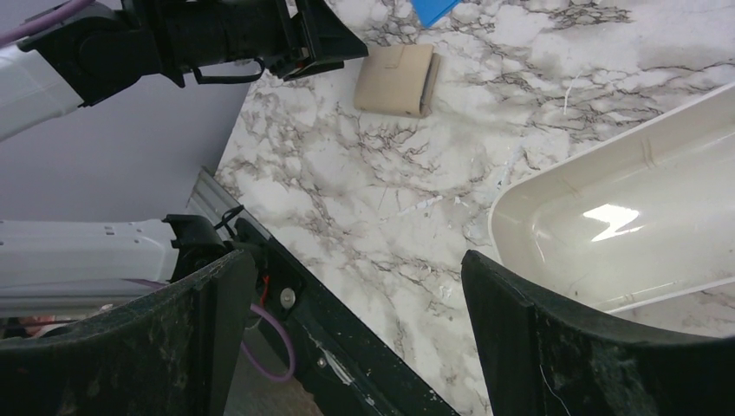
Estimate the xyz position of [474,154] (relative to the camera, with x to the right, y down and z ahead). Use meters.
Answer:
(0.107, -0.057, 0.382)

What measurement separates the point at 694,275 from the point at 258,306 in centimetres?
49.4

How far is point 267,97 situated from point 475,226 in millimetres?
442

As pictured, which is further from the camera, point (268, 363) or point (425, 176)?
point (268, 363)

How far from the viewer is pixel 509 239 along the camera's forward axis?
1.027 ft

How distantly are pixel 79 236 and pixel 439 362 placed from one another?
15.30 inches

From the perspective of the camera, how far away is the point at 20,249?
1.126 feet

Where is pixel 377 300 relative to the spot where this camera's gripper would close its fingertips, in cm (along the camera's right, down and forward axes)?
(1.4, 8.4, 28.2)

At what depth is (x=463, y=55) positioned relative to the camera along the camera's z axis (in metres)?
0.41

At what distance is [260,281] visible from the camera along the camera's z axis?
0.55 m

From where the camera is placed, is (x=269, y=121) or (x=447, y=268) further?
(x=269, y=121)

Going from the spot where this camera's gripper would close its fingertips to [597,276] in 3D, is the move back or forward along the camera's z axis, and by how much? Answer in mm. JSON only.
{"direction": "forward", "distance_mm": 148}

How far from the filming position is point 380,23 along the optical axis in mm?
496

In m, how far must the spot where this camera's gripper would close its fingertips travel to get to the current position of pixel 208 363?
0.06

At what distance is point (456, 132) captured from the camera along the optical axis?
0.40 metres

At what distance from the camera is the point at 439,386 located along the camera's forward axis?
1.206ft

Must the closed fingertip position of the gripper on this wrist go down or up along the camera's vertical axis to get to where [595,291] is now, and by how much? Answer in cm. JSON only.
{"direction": "down", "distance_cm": 4.6}

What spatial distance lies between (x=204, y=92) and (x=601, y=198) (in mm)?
654

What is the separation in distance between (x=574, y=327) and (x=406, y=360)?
0.35 metres

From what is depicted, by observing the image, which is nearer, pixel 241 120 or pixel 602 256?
pixel 602 256

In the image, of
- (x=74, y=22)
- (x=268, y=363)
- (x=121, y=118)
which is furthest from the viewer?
(x=121, y=118)

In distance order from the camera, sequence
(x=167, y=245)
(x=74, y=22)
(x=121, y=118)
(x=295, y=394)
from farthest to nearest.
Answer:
(x=121, y=118) → (x=295, y=394) → (x=167, y=245) → (x=74, y=22)

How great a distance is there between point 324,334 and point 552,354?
1.405 feet

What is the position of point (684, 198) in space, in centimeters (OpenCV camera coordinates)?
(22.9, -0.9, 27.0)

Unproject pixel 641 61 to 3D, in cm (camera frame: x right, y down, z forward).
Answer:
(22.1, -12.1, 30.1)

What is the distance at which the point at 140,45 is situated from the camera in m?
0.29

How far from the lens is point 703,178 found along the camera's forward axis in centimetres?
26.5
